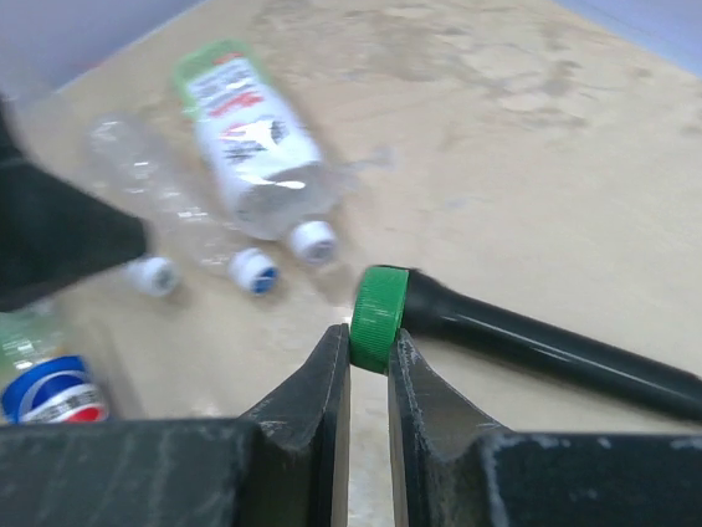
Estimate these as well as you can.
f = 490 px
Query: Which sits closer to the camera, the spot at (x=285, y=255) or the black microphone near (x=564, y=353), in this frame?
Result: the black microphone near (x=564, y=353)
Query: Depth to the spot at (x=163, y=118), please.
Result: around 52 cm
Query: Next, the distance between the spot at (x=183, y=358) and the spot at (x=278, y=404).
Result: around 32 cm
